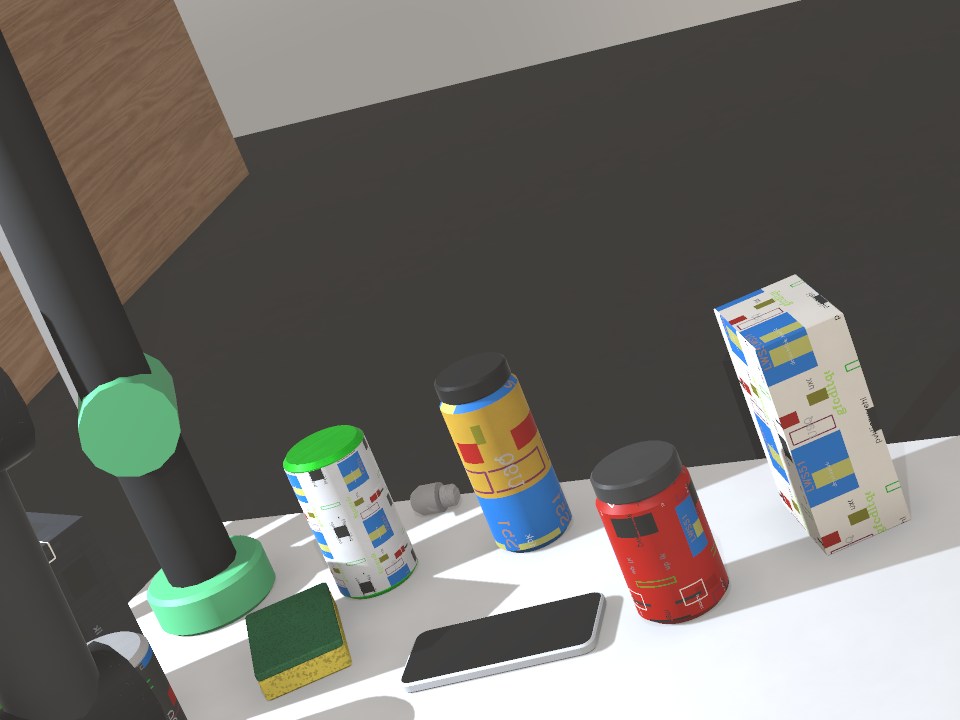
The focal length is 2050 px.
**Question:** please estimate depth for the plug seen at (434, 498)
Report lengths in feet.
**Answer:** 5.4

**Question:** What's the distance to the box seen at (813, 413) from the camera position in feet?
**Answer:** 4.4

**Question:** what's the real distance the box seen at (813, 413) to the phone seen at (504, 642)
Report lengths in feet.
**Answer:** 0.9

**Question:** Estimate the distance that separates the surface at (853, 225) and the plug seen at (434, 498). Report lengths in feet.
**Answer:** 8.9

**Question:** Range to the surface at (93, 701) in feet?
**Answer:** 4.0

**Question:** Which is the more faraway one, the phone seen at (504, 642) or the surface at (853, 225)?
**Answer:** surface at (853, 225)

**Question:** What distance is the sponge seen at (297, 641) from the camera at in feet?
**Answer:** 4.9

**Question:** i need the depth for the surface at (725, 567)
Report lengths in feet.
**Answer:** 4.6

